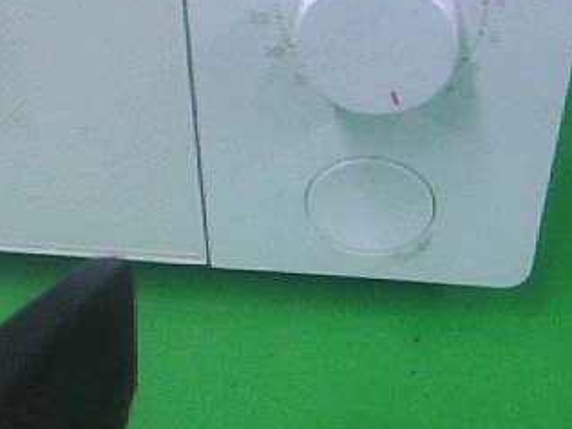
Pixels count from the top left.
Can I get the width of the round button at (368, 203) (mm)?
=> 35 millimeters or so.
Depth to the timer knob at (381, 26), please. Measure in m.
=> Approximately 0.193 meters.
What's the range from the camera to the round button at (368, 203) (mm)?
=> I'd say 243 millimeters.
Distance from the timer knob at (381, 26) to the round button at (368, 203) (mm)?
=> Close to 67 millimeters.
